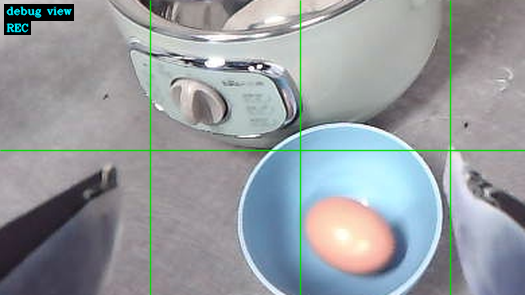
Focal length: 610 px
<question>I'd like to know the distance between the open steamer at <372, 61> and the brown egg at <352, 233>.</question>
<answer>Approximately 10.7 centimetres.</answer>
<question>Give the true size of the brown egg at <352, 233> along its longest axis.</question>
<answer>Approximately 5.9 centimetres.</answer>
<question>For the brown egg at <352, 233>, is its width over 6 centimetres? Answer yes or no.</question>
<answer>No.</answer>
